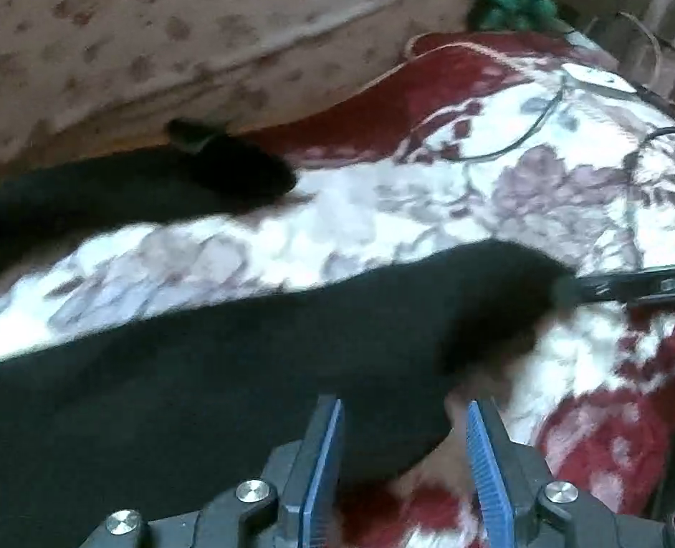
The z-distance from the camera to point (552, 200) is 372 mm.
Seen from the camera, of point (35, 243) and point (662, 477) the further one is point (35, 243).
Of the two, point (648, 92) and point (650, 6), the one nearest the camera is point (648, 92).
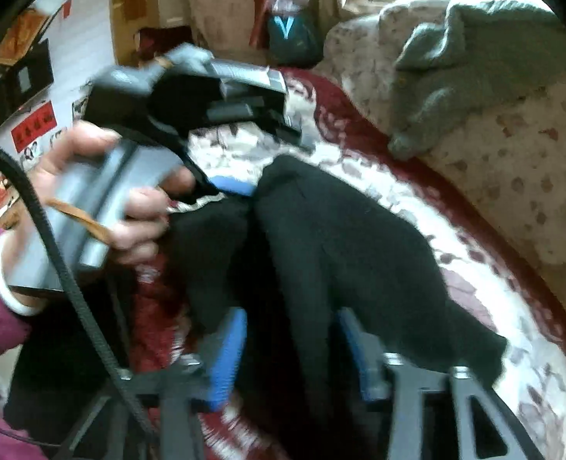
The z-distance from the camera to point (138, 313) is 168 mm.
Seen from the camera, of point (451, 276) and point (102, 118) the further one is point (451, 276).
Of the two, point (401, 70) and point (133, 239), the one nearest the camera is point (133, 239).
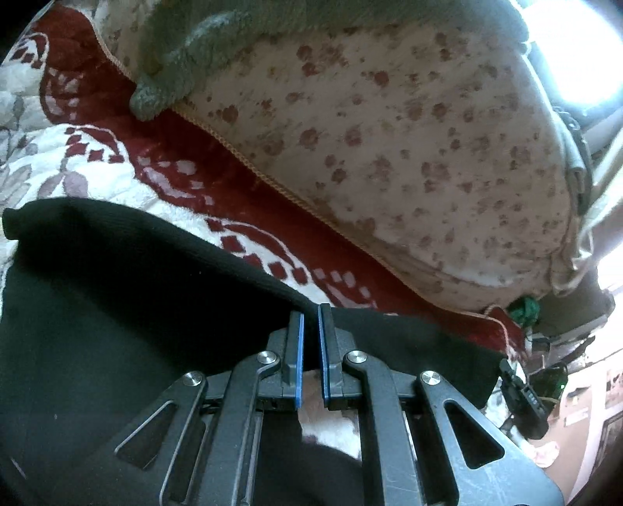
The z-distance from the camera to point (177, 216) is 214 mm.
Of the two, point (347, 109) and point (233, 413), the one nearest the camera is point (233, 413).
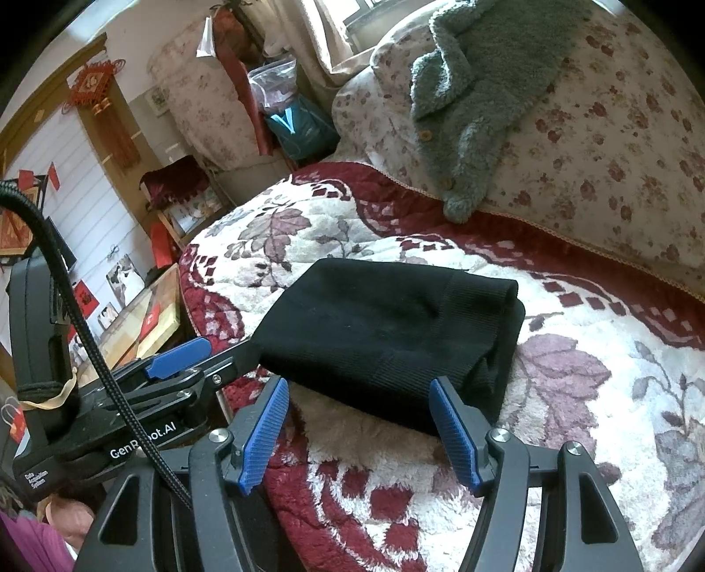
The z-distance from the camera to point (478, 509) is 130 mm.
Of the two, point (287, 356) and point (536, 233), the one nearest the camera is point (287, 356).
